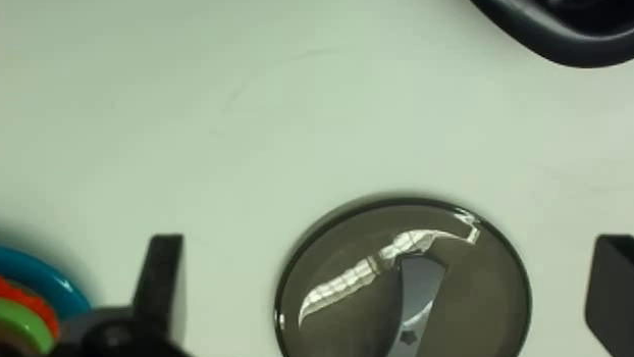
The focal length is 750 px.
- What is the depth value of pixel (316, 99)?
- Approximately 0.306 m.
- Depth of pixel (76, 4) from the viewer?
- Approximately 0.285 m.
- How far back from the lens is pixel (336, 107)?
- Approximately 0.308 m.
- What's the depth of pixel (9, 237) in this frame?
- Approximately 0.318 m.
